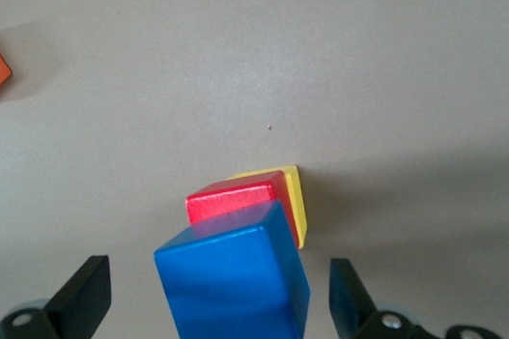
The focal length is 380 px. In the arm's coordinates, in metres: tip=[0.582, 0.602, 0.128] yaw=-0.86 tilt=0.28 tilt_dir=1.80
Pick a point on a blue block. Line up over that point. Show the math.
Blue block: pixel (232, 294)
Where the gripper would land: (224, 267)
Error right in the picture ≈ 0.009 m
Error up in the picture ≈ -0.004 m
Picture right, in the arm's axes = (cos(yaw), sin(yaw)) = (cos(-0.86), sin(-0.86)) = (0.652, -0.758)
Picture up, in the arm's axes = (-sin(yaw), cos(yaw)) = (0.758, 0.652)
Move = error right × picture right + error up × picture up = 0.009 × (0.652, -0.758) + (-0.004) × (0.758, 0.652) = (0.003, -0.009) m
Goal = tip + move = (0.582, 0.602) + (0.003, -0.009) = (0.585, 0.593) m
Length of the move = √(0.003² + (-0.009)²) = 0.009 m
Lined up to begin with (within 0.02 m)? 0.009 < 0.02, so yes
